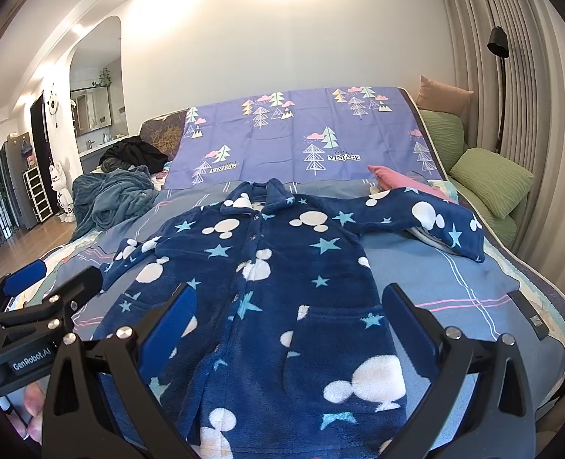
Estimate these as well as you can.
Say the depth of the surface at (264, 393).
19.1 cm
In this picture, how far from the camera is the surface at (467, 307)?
26.8 cm
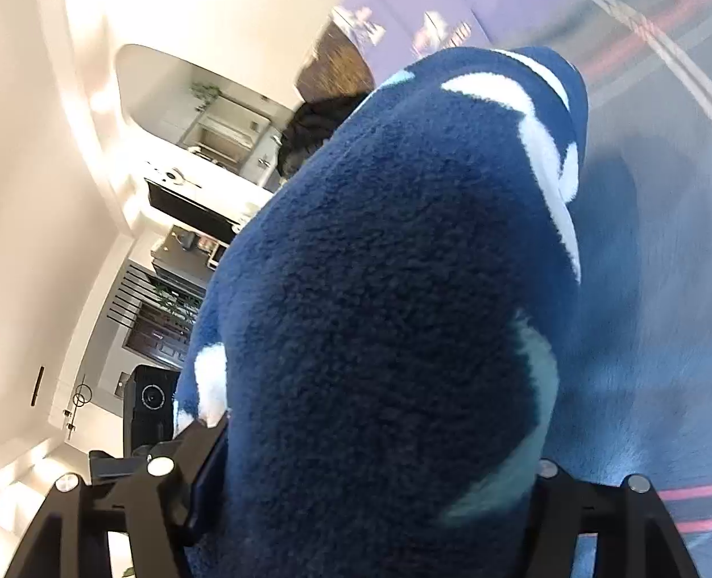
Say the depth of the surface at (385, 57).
104.6 cm
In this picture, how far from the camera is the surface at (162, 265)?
424.9 cm
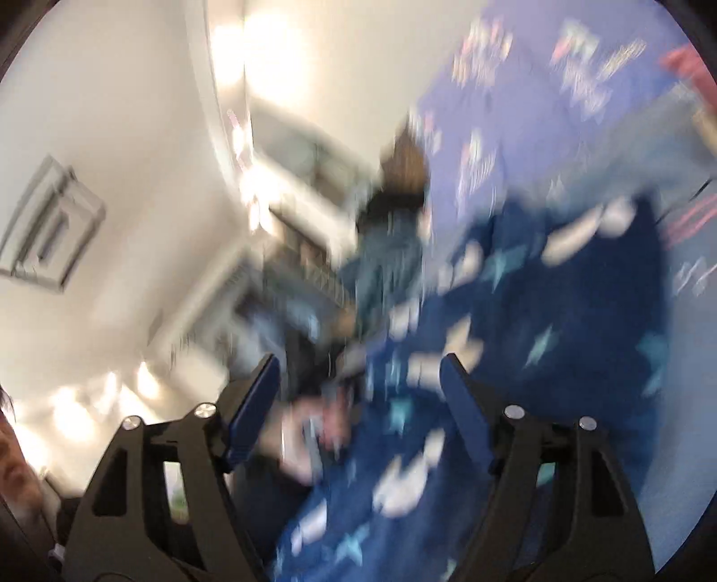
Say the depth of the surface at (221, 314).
442.9 cm
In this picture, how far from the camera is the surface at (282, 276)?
483.9 cm
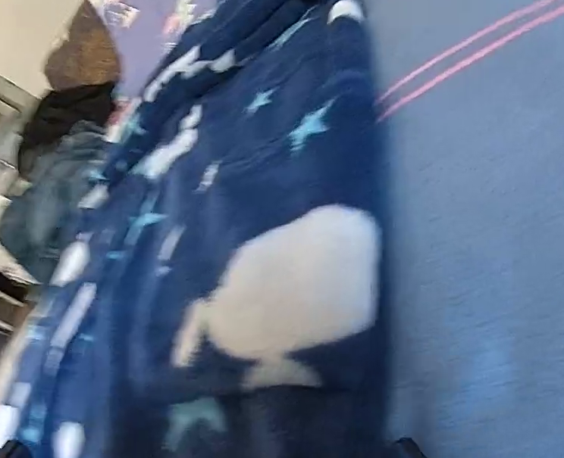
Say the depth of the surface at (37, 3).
162.7 cm
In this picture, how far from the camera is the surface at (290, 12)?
35.8 cm
